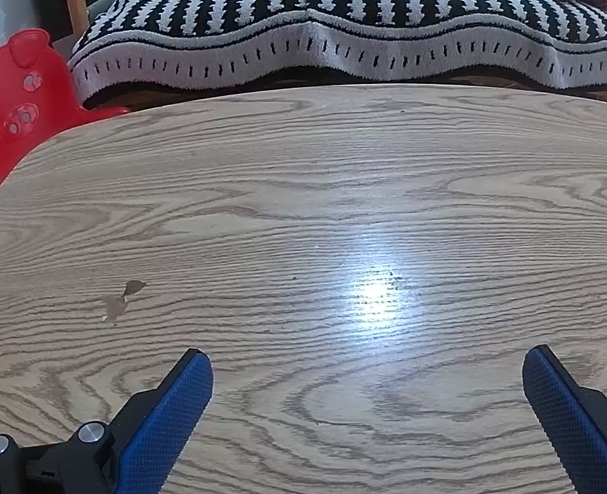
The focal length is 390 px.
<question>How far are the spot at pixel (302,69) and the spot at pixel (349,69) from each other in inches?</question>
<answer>About 4.0 in</answer>
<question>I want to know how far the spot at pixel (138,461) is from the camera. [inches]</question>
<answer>About 2.6 in</answer>
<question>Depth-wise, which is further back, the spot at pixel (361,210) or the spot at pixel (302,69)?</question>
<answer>The spot at pixel (302,69)</answer>
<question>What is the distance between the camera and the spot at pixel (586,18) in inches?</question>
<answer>About 25.1 in</answer>
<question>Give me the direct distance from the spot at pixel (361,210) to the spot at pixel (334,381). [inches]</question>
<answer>About 5.6 in</answer>
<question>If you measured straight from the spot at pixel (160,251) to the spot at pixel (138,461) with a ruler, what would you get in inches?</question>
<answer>About 9.8 in</answer>
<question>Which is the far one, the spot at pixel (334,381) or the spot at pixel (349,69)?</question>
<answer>The spot at pixel (349,69)</answer>
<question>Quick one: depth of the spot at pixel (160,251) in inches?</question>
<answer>About 11.8 in</answer>
